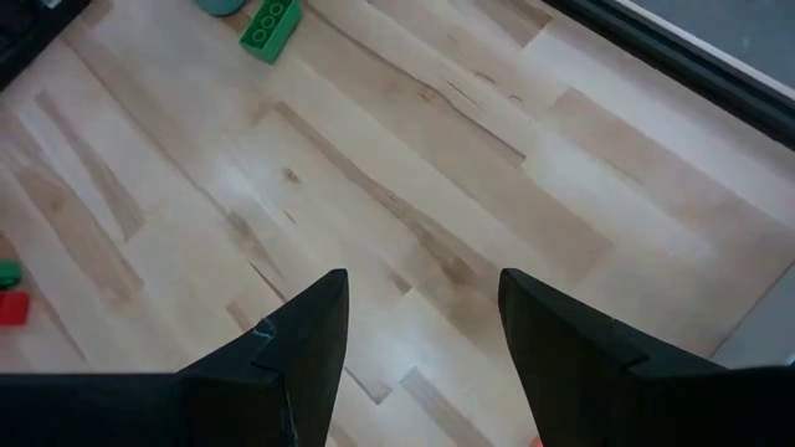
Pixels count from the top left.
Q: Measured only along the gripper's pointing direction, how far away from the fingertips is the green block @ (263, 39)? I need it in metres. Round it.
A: 0.34
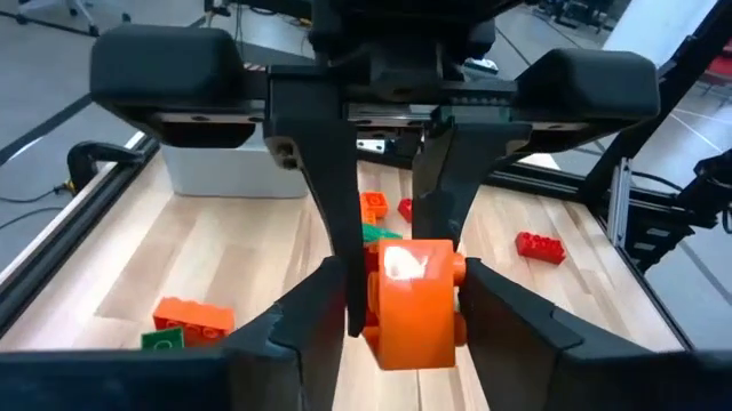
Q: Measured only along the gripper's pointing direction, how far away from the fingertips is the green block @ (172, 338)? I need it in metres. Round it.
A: 0.16
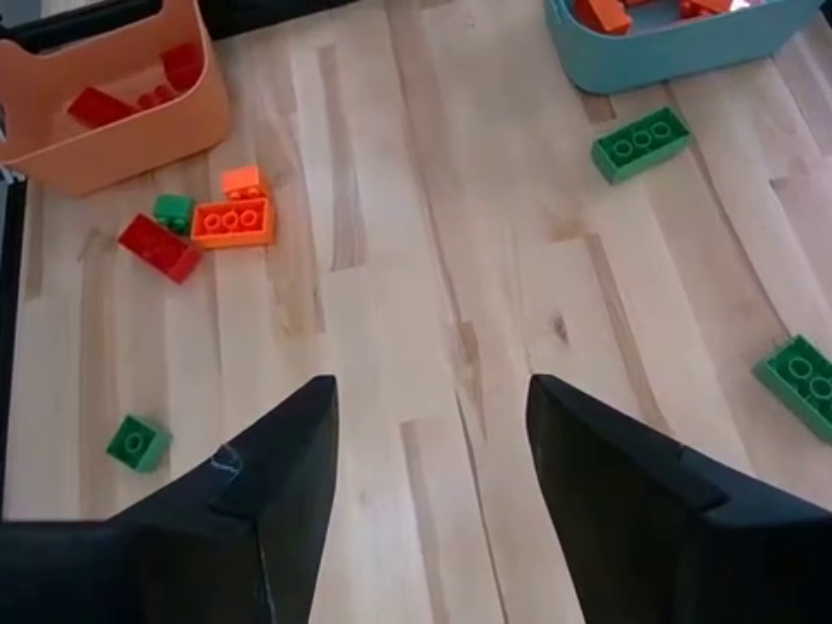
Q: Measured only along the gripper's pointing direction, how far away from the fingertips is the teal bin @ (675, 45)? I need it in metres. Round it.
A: 0.36
